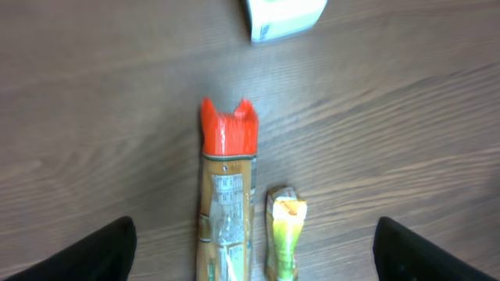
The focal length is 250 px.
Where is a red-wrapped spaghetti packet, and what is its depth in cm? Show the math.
Pixel: (230, 129)
Edge pixels: (202, 189), (254, 191)
Apparent span = √((254 − 202)² + (191 − 189)²) = 52 px
True span ≈ 6.4 cm
Depth = focal length × true span / apparent span = 250 × 6.4 / 52 = 30.8 cm
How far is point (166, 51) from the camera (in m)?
0.322
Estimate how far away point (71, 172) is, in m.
0.317
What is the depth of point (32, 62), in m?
0.306
